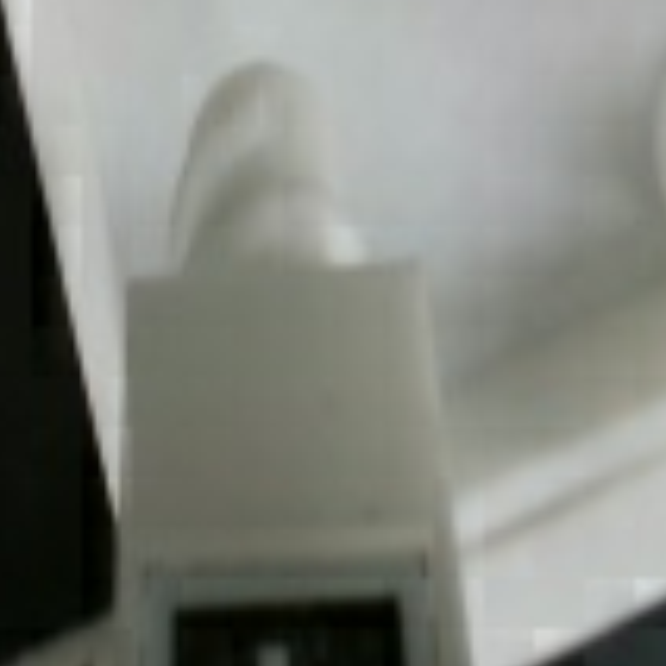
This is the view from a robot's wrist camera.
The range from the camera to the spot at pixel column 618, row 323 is 0.232 m.
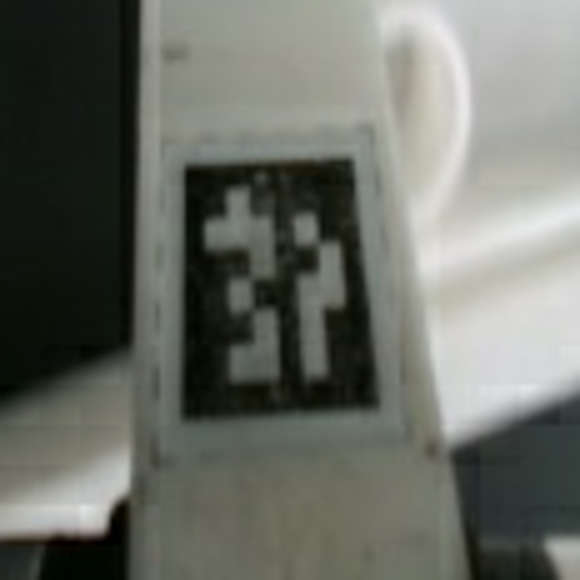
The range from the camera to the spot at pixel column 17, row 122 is 0.197 m.
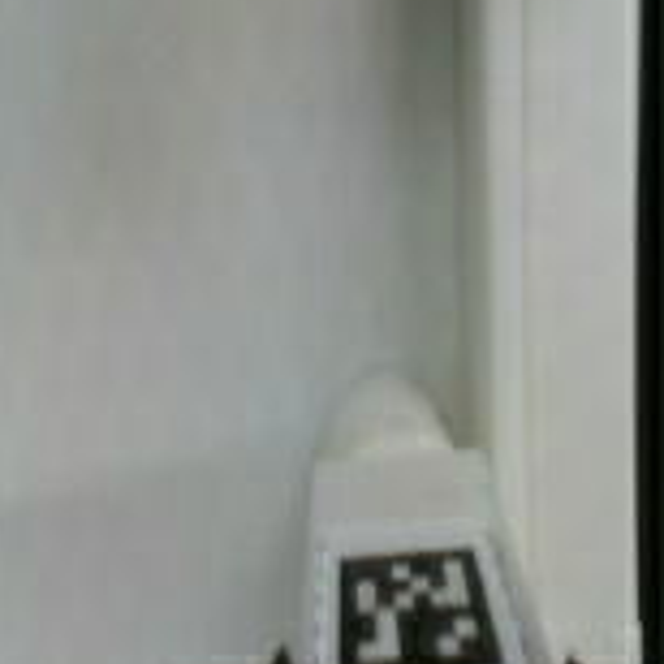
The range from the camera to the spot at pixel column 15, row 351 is 0.145 m.
